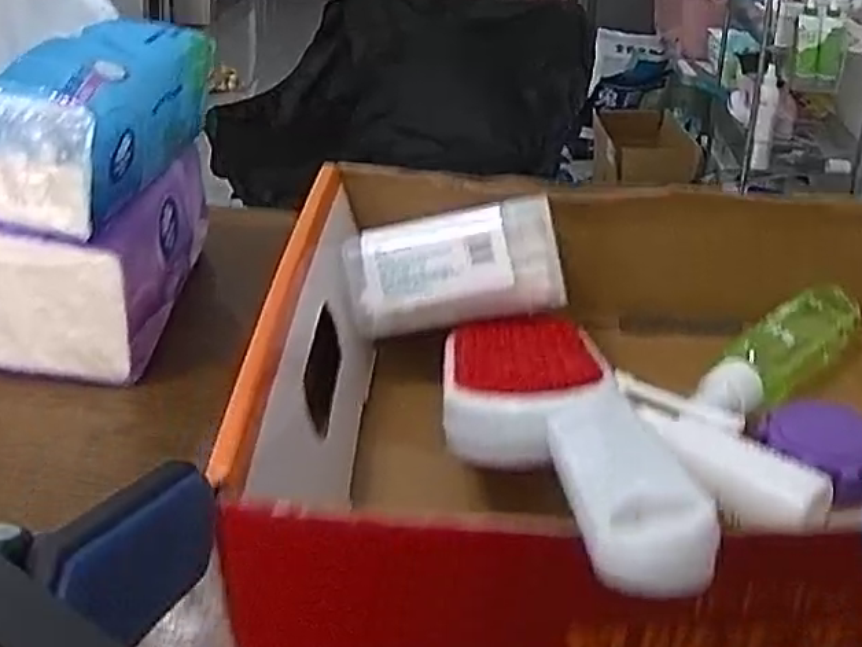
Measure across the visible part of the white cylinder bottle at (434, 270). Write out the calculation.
Physical size ≈ 8.0 cm
Edges: (351, 285), (557, 250)
Size in pixels = sqrt((557 - 351)^2 + (285 - 250)^2) = 209 px
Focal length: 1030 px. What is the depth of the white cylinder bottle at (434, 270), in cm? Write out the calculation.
Depth = focal length * physical size / size in pixels = 1030 * 8.0 / 209 = 39.4 cm
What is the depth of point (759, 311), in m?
0.468
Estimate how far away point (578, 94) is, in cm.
159.6
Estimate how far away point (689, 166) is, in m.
2.233
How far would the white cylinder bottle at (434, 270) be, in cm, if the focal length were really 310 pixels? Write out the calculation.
Depth = focal length * physical size / size in pixels = 310 * 8.0 / 209 = 11.9 cm
